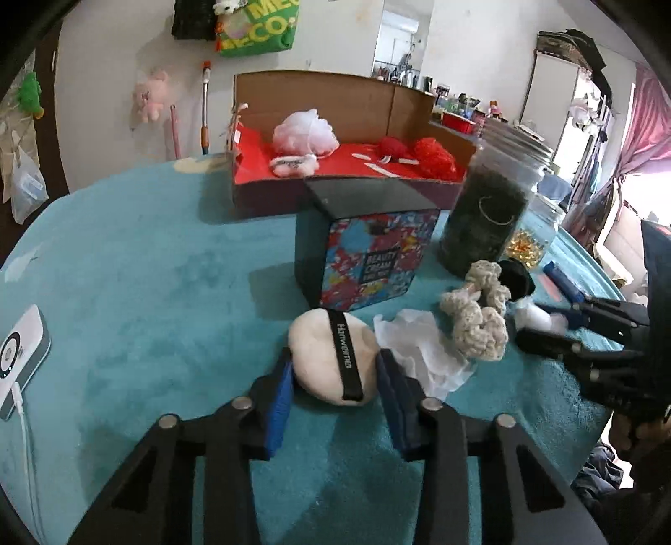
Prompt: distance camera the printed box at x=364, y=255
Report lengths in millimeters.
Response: The camera is 125 mm from the printed box at x=364, y=255.

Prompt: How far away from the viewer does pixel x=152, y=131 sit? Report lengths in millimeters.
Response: The depth is 827 mm.

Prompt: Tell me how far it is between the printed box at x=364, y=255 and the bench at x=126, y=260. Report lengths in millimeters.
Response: approx 191 mm

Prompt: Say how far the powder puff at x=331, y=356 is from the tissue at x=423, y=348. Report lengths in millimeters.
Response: About 48 mm.

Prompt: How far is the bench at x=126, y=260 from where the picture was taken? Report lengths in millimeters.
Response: Looks like 160 mm.

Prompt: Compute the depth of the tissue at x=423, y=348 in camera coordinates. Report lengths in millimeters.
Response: 124 mm or so.

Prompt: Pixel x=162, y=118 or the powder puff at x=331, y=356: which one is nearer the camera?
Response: That's the powder puff at x=331, y=356.

